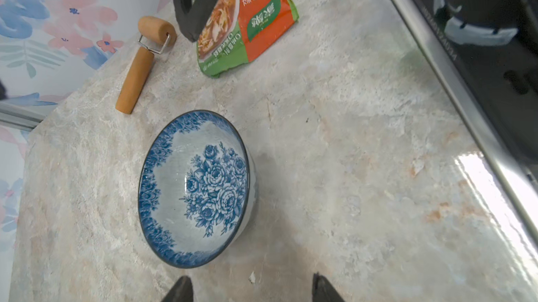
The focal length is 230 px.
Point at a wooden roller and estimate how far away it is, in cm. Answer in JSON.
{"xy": [139, 66], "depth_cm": 32.6}
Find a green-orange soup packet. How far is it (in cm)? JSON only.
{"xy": [246, 12], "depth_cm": 26.0}
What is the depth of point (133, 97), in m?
0.33
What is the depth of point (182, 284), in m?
0.09
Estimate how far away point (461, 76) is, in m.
0.15
